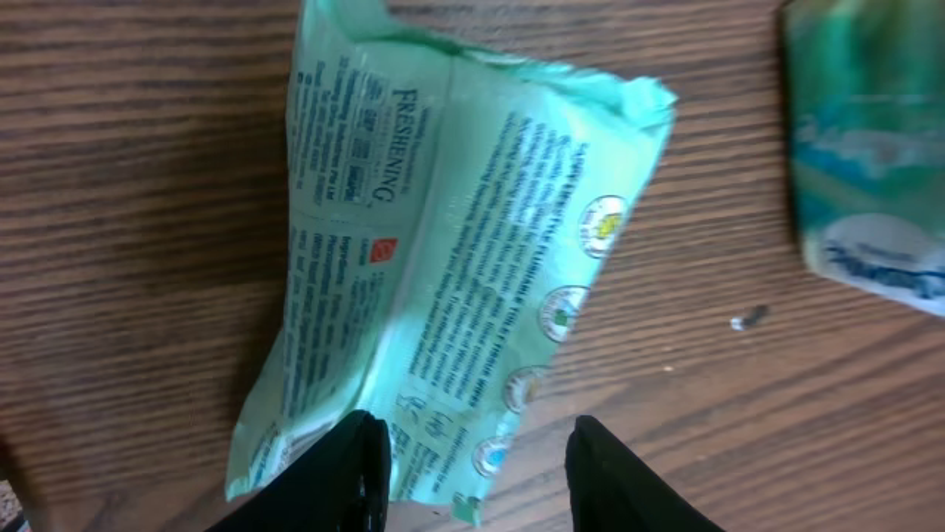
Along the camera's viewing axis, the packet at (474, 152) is nine centimetres out.
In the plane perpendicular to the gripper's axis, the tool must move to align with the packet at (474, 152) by zero centimetres right and five centimetres up.
